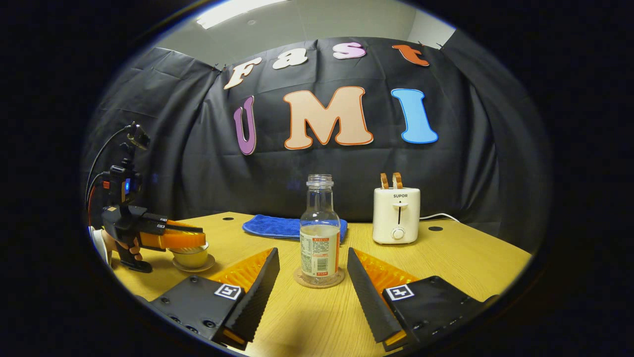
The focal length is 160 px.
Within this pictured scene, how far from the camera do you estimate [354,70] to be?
1.896 feet

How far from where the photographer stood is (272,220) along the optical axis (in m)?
0.576

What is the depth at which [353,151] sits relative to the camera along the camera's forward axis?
0.606 meters

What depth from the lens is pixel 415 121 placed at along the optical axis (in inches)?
20.21

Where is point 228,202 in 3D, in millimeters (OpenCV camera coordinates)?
(-528, 128, 826)

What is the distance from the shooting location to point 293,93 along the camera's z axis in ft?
2.182

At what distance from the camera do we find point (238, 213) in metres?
0.788

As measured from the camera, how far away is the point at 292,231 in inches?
17.89

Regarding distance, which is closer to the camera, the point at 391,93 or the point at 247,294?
the point at 247,294

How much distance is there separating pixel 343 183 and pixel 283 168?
0.930 feet

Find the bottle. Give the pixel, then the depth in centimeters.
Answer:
(319, 230), 20.3 centimeters

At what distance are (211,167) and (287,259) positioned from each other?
2.827 ft

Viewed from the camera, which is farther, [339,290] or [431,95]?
[431,95]

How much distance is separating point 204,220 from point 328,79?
3.260 feet

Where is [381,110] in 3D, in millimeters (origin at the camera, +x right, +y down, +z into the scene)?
(270, -345, 557)

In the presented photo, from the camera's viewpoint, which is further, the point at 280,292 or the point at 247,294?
the point at 280,292

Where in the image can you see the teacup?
[190,256]

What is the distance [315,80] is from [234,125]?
55.4cm

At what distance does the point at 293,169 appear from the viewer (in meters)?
0.691
